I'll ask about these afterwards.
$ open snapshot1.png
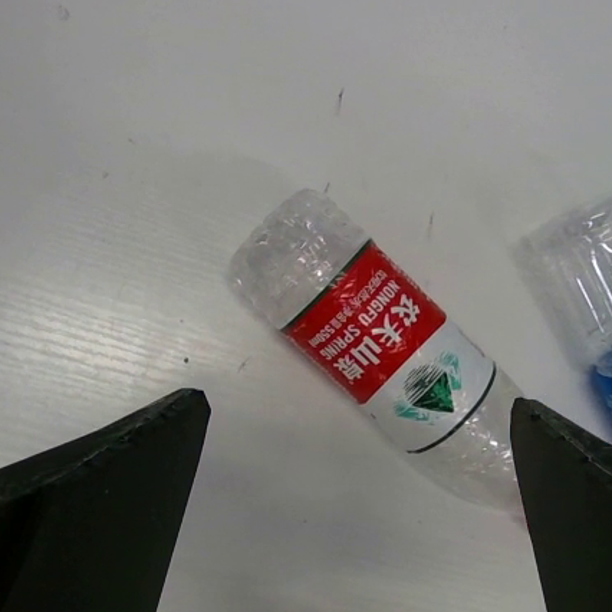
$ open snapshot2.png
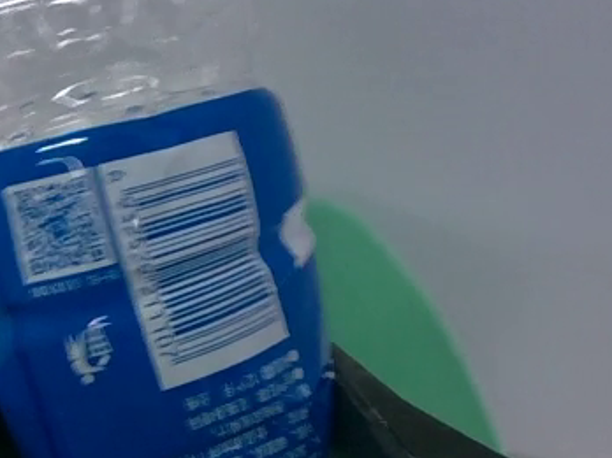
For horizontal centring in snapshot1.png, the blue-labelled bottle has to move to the left.
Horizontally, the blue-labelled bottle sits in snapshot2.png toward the left.
